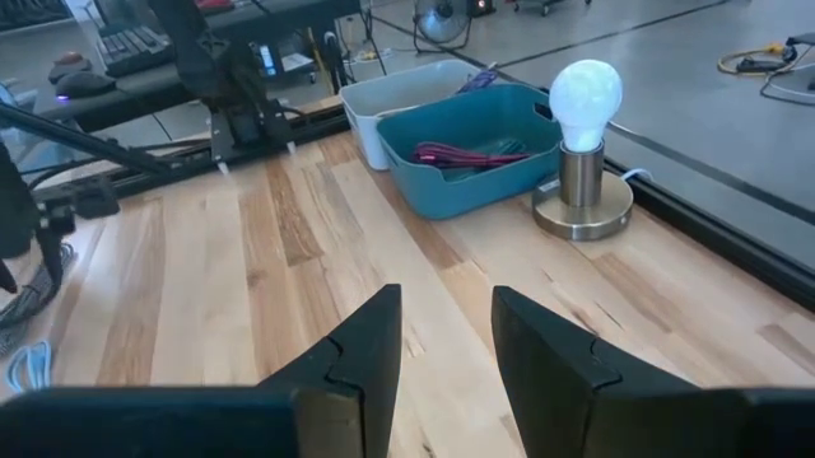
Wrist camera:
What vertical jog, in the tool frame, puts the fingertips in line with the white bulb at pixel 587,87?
up by 47 mm
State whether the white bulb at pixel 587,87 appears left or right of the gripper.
right
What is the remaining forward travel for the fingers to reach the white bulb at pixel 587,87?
261 mm
